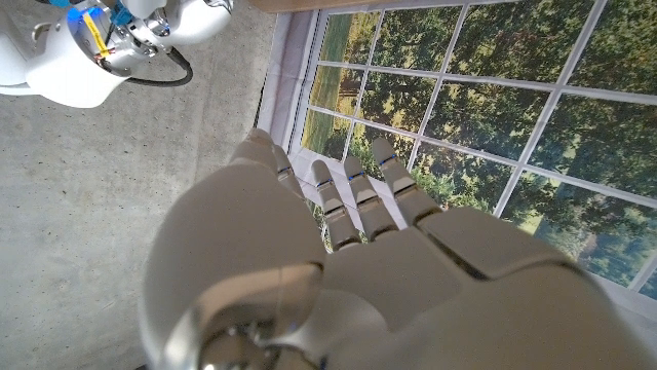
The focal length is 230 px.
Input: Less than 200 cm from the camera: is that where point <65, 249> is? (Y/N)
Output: Y
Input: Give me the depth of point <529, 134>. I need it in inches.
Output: 17.0 in
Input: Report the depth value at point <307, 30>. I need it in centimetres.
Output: 77.8 cm
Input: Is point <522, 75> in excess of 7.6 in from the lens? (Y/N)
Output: Y
